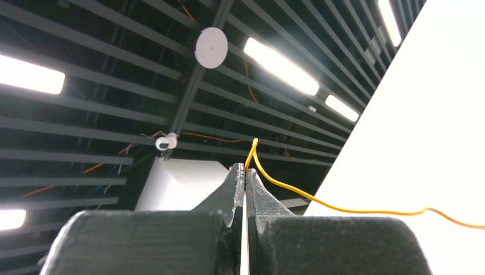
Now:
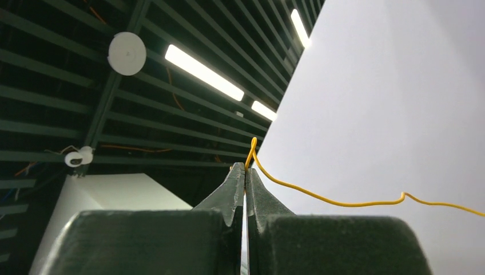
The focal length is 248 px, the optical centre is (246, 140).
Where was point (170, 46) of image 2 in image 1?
[249, 39]
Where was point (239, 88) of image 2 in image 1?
[315, 82]
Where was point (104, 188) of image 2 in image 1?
[184, 171]
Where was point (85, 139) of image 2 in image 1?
[171, 126]
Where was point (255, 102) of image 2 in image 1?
[330, 96]
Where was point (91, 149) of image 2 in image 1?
[176, 135]
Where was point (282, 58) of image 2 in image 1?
[364, 49]
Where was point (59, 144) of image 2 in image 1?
[152, 129]
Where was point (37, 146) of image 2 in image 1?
[135, 130]
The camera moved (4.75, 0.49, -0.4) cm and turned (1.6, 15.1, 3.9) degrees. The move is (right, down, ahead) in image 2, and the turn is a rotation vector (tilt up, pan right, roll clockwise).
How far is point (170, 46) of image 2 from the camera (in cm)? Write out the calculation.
Match in image 1: (249, 39)
Lens distortion: small
With the camera's turn undone = (249, 39) rotated by (-1.6, -15.1, -3.9) degrees = (176, 46)
Disparity in x = 176 - 170 = 6 px, too small to triangulate
Depth by eye: about 167.0 cm
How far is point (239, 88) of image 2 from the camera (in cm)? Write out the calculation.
Match in image 1: (315, 82)
Lens distortion: small
With the camera's turn undone = (315, 82) rotated by (-1.6, -15.1, -3.9) degrees = (244, 89)
Disparity in x = 244 - 239 = 5 px, too small to triangulate
Depth by eye: about 253.2 cm
